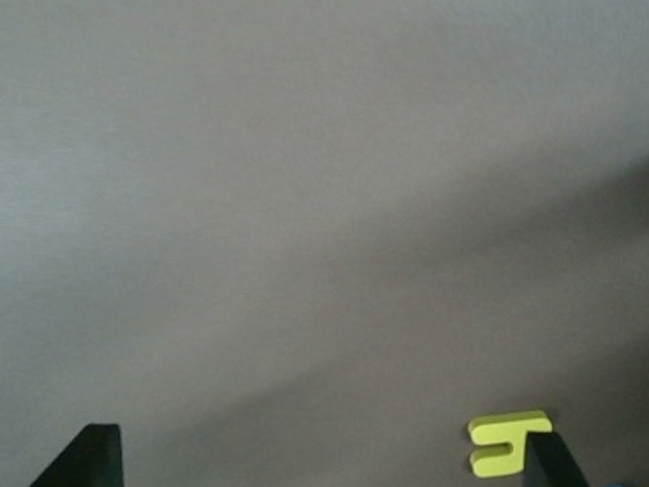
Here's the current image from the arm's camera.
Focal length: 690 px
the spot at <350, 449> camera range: 29.1 centimetres
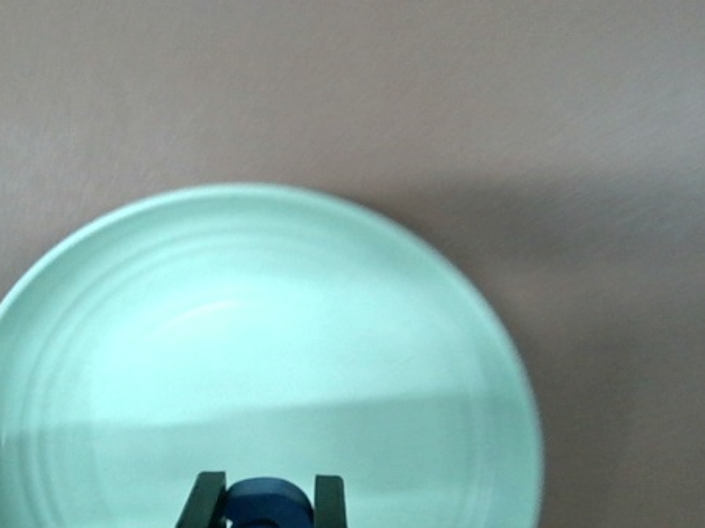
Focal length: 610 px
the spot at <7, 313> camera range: 18.8 centimetres
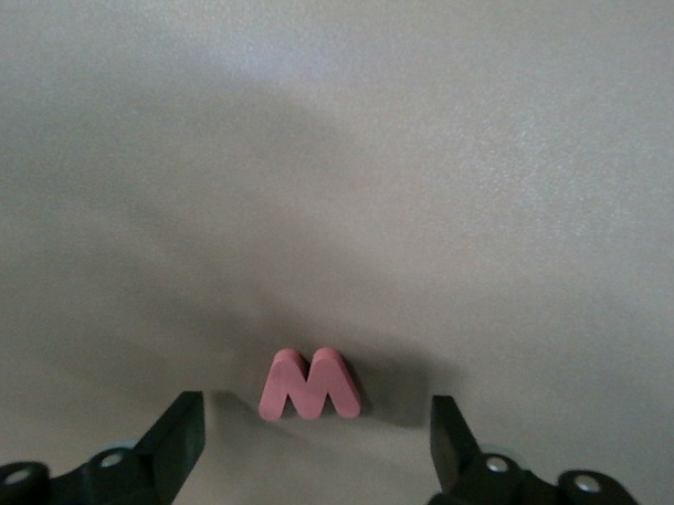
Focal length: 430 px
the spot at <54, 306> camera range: 15.1 centimetres
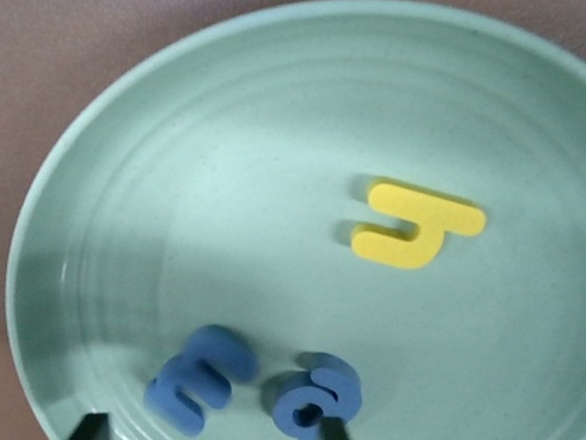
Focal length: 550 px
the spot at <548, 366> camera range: 17.9 centimetres
